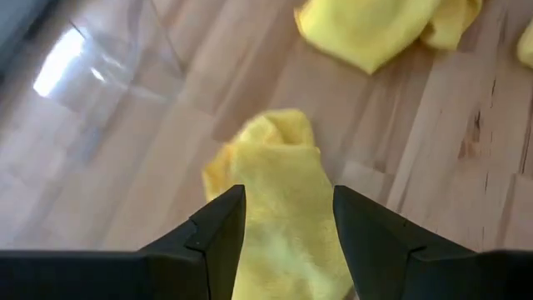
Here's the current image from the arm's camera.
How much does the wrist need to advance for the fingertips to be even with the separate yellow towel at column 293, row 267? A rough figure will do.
2 in
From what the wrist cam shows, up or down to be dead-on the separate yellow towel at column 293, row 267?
down
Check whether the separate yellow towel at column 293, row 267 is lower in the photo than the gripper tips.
yes
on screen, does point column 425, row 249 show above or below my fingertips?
below
